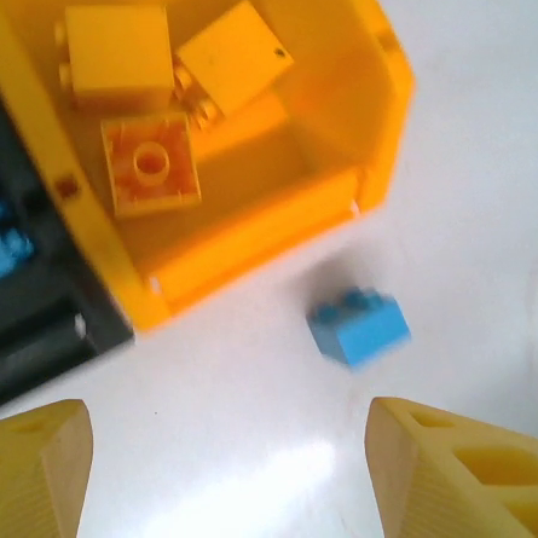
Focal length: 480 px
hand lined up w/ the yellow lego at pixel (116, 69) to within 0.03 metres? -> nope
hand lined up w/ the blue lego at pixel (353, 329) to within 0.04 metres? -> nope
please estimate depth for the yellow lego at pixel (116, 69)
Use meters. Use a full sentence. -> The estimated depth of the yellow lego at pixel (116, 69) from the camera is 0.181 metres.
How much reach is still needed along the approach axis to get level with the blue lego at pixel (353, 329)? Use meters. Use a full sentence. -> The remaining forward travel before the fingers are even with the blue lego at pixel (353, 329) is 0.098 metres.
